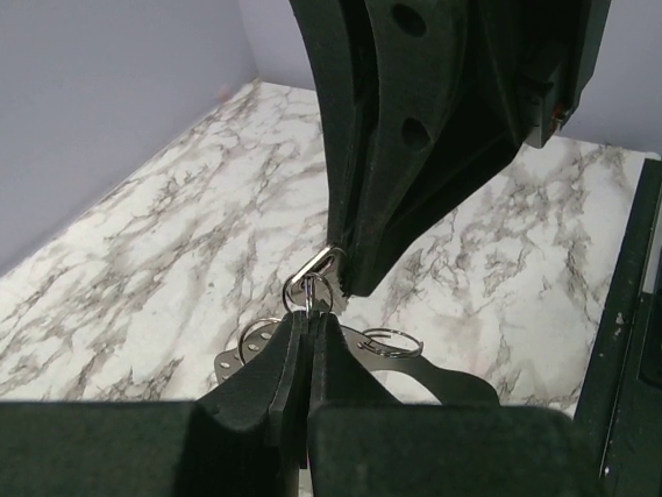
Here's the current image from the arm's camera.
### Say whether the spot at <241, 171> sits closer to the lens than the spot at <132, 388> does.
no

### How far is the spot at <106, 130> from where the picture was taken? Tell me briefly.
Its depth is about 0.712 m.

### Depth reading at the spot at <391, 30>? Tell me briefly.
Estimated at 0.092 m.

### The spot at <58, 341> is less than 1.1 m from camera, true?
yes

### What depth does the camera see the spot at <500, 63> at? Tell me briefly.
Approximately 0.105 m.

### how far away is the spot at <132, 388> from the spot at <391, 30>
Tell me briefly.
Roughly 0.486 m.

